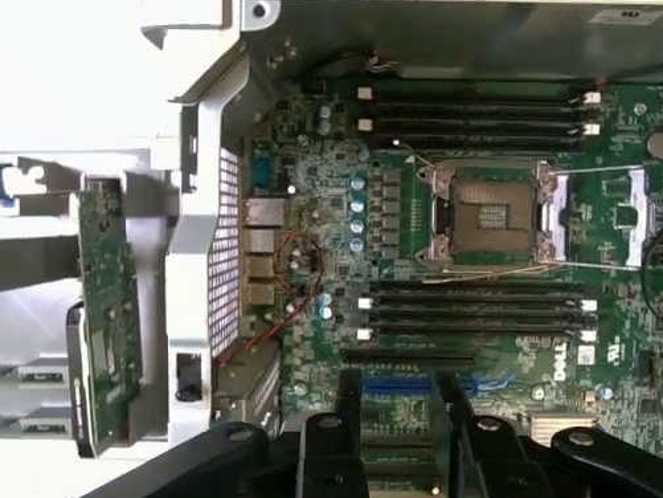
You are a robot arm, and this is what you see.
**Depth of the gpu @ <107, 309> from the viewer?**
The distance between the lens and the gpu @ <107, 309> is 32.0cm.

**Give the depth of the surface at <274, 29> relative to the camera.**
The distance from the camera to the surface at <274, 29> is 20.9cm.

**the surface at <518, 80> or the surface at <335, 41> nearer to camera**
Between the surface at <518, 80> and the surface at <335, 41>, the one that comes first in depth is the surface at <335, 41>.

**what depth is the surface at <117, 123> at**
The camera sees the surface at <117, 123> at a depth of 37.8cm.

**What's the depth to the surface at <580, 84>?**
Seen from the camera, the surface at <580, 84> lies at a depth of 33.2cm.

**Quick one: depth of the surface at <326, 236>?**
The scene depth at the surface at <326, 236> is 35.3cm.

